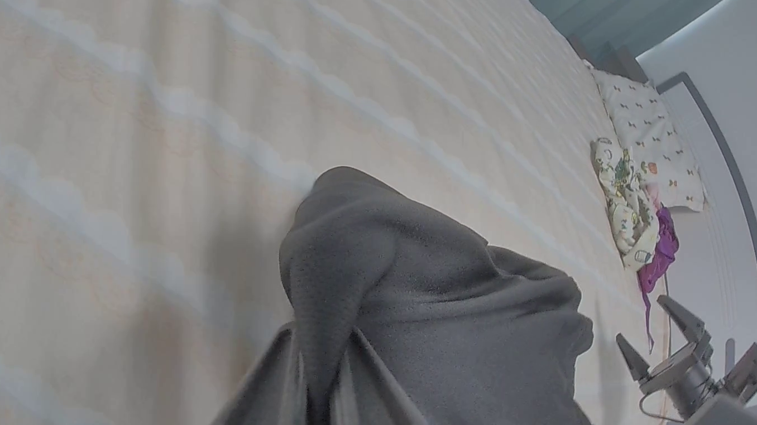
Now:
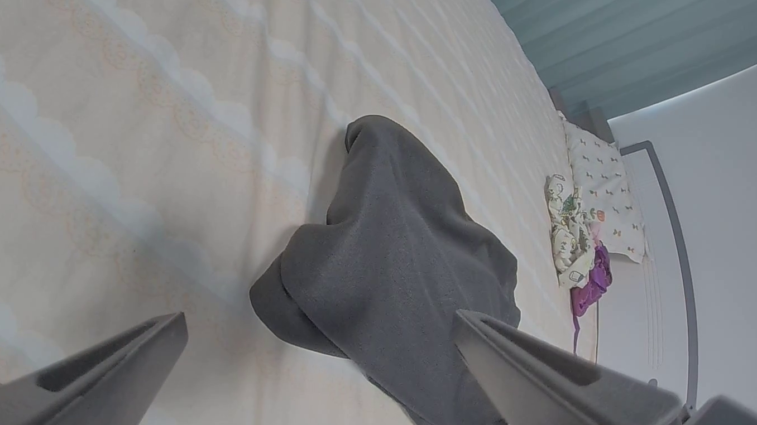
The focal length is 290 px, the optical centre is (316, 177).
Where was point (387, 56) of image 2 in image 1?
[356, 56]
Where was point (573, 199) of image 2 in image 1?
[624, 164]
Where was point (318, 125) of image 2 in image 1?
[245, 201]
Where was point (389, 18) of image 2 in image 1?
[355, 5]
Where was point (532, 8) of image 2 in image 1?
out of view
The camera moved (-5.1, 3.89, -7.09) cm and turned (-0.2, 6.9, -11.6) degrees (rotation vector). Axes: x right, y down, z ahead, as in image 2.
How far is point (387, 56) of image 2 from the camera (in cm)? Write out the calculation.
Match in image 1: (356, 56)
Lens distortion: too large to triangulate
Estimated depth ≈ 28.8 cm
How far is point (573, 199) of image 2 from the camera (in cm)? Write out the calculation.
Match in image 1: (624, 164)
Lens distortion: too large to triangulate
Estimated depth ≈ 59.0 cm
